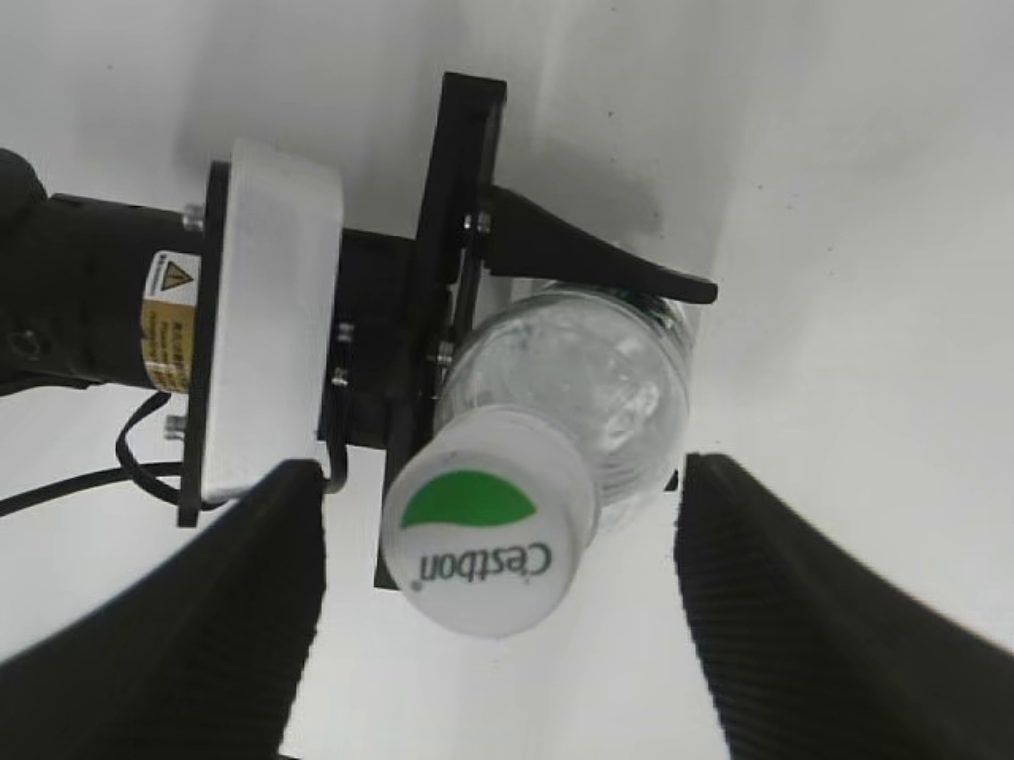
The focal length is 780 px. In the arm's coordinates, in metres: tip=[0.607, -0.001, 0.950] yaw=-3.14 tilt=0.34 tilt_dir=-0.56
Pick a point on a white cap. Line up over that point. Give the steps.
White cap: pixel (491, 513)
Where the gripper would land: (503, 513)
Offset right in the image ≈ 0.002 m
Offset up in the image ≈ 0.006 m
Image right, in the arm's axes = (cos(yaw), sin(yaw)) = (cos(-3.14), sin(-3.14)) = (-1.000, -0.002)
Image up, in the arm's axes = (-sin(yaw), cos(yaw)) = (0.002, -1.000)
Move = offset right * image right + offset up * image up = 0.002 * (-1.000, -0.002) + 0.006 * (0.002, -1.000) = (-0.002, -0.006) m
Target = tip + move = (0.607, -0.001) + (-0.002, -0.006) = (0.605, -0.007) m
Distance to move = sqrt((-0.002)^2 + (-0.006)^2) = 0.006 m
Lined up before moving (within 0.02 m)? 0.006 < 0.02, so yes
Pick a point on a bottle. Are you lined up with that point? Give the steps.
Bottle: pixel (564, 404)
Where the gripper would land: (503, 513)
Offset right in the image ≈ 0.001 m
Offset up in the image ≈ 0.005 m
Image right, in the arm's axes = (cos(yaw), sin(yaw)) = (cos(-3.14), sin(-3.14)) = (-1.000, -0.002)
Image up, in the arm's axes = (-sin(yaw), cos(yaw)) = (0.002, -1.000)
Move = offset right * image right + offset up * image up = 0.001 * (-1.000, -0.002) + 0.005 * (0.002, -1.000) = (-0.001, -0.005) m
Target = tip + move = (0.607, -0.001) + (-0.001, -0.005) = (0.606, -0.006) m
Distance to move = sqrt((-0.001)^2 + (-0.005)^2) = 0.005 m
Lined up (within 0.02 m)? 0.005 < 0.02, so yes
